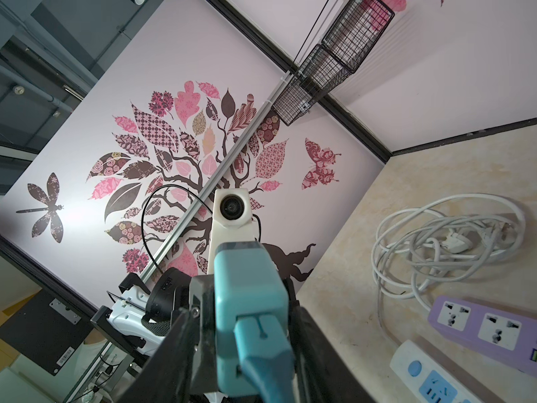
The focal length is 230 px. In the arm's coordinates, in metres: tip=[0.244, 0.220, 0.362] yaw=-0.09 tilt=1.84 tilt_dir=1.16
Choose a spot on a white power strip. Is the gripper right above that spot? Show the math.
White power strip: pixel (429, 381)
Where the gripper would land: below the picture
Gap right in the picture ≈ 0.022 m
Gap up in the picture ≈ 0.192 m
Picture right, in the arm's axes = (cos(yaw), sin(yaw)) = (cos(-0.09), sin(-0.09)) = (0.996, -0.090)
Picture up, in the arm's axes = (-sin(yaw), cos(yaw)) = (0.090, 0.996)
Move = gap right × picture right + gap up × picture up = 0.022 × (0.996, -0.090) + 0.192 × (0.090, 0.996) = (0.039, 0.189) m
New position = tip + move = (0.244, 0.220) + (0.039, 0.189) = (0.283, 0.409) m
Length of the move = √(0.039² + 0.189²) = 0.193 m
Lined up (within 0.02 m)? 0.193 ≥ 0.02, so no
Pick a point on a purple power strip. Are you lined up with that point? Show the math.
Purple power strip: pixel (500, 334)
Where the gripper would land: below the picture
Gap right in the picture ≈ 0.120 m
Gap up in the picture ≈ 0.171 m
Picture right, in the arm's axes = (cos(yaw), sin(yaw)) = (cos(-0.09), sin(-0.09)) = (0.996, -0.090)
Picture up, in the arm's axes = (-sin(yaw), cos(yaw)) = (0.090, 0.996)
Move = gap right × picture right + gap up × picture up = 0.120 × (0.996, -0.090) + 0.171 × (0.090, 0.996) = (0.135, 0.160) m
New position = tip + move = (0.244, 0.220) + (0.135, 0.160) = (0.379, 0.380) m
Length of the move = √(0.135² + 0.160²) = 0.209 m
Lined up (within 0.02 m)? 0.209 ≥ 0.02, so no
